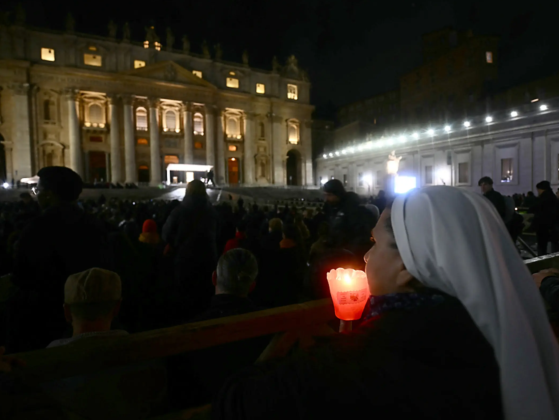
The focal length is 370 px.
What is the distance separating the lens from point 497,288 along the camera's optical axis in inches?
38.6

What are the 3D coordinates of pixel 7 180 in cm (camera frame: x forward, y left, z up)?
(3873, 2806, 301)

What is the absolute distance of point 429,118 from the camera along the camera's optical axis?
45987mm

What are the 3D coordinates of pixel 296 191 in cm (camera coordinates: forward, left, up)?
(4012, -184, 201)

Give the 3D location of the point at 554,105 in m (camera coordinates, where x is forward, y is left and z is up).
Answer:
(22.79, -17.28, 6.55)

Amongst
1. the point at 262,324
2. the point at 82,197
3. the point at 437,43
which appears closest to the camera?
the point at 262,324

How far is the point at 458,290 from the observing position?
1.00 m

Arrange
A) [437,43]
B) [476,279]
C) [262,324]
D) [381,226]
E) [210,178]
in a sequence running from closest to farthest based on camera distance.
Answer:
[476,279]
[381,226]
[262,324]
[210,178]
[437,43]

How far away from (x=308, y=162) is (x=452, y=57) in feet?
79.1

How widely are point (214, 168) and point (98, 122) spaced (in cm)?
1475

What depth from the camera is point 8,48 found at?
39.1 m

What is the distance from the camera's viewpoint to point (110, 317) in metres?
2.08

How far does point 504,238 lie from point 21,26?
51303 mm

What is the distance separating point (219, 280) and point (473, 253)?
1.89 metres

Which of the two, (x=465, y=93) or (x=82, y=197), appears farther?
(x=465, y=93)

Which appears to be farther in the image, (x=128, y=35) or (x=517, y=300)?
(x=128, y=35)

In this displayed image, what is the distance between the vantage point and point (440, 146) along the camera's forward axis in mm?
30921

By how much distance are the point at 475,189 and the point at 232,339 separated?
3026 centimetres

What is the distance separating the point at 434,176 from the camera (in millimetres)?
31671

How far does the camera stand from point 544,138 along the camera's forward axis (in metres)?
23.5

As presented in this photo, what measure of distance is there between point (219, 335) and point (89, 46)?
5069 cm

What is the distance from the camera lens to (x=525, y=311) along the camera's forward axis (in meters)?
1.01

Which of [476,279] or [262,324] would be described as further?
[262,324]
